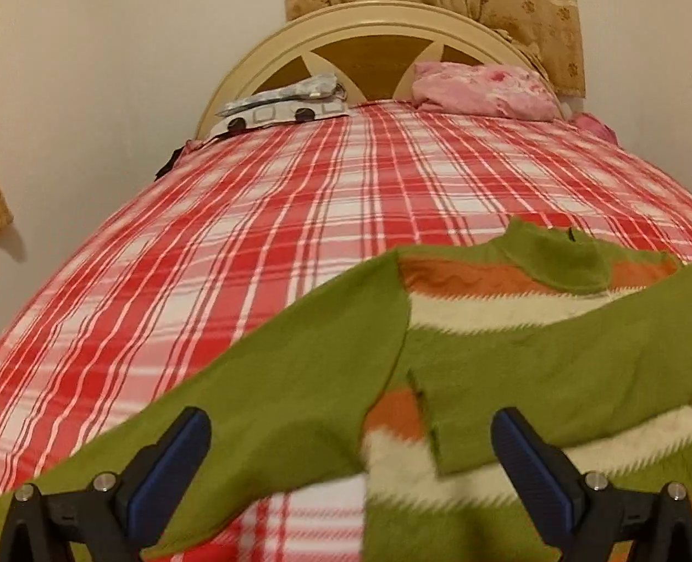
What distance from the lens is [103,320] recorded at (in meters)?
0.314

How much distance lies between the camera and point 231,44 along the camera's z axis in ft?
4.320

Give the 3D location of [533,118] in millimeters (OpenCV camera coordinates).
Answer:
(687, -624, 1010)

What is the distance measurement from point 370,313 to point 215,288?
0.168m

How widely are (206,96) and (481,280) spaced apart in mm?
1747

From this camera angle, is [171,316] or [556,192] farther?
[556,192]

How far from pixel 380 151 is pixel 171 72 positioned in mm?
1488

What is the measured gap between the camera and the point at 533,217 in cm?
36.2

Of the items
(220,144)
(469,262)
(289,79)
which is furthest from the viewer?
(289,79)

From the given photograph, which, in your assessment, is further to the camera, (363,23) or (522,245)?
(363,23)

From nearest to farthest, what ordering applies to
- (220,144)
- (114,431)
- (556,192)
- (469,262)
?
(114,431), (469,262), (556,192), (220,144)

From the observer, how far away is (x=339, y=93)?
1.335 m

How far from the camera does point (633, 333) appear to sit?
194 millimetres

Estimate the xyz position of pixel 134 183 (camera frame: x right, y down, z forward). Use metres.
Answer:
(-1.274, -0.625, 1.702)

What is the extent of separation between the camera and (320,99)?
3.995ft

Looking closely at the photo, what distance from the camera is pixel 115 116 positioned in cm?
144.6

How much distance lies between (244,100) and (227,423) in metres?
1.378

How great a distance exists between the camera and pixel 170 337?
276 millimetres

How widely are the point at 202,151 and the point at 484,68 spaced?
115.7 cm

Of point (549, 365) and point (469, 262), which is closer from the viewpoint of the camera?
point (549, 365)

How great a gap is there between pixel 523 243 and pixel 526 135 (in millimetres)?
696

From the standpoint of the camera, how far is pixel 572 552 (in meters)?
0.039

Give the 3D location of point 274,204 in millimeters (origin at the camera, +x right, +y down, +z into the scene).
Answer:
(-105, -114, 485)
